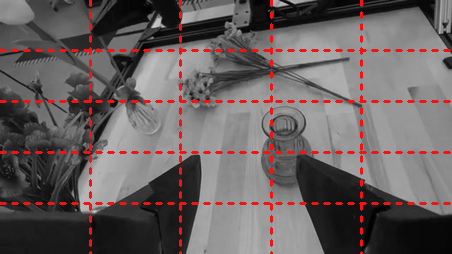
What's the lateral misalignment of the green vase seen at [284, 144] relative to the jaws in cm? right by 5.8
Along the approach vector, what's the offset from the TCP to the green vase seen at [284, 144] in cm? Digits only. 16.2
